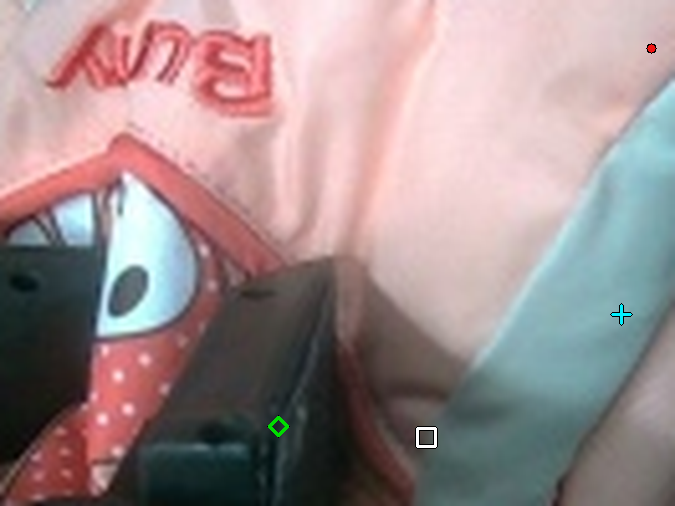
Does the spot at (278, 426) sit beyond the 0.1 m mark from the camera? No.
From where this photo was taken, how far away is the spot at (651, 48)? 0.078 m.
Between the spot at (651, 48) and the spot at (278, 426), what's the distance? 0.037 m.
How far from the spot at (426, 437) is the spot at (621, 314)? 0.018 m.
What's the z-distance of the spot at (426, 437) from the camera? 0.089 m.
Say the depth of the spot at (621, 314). 0.084 m.
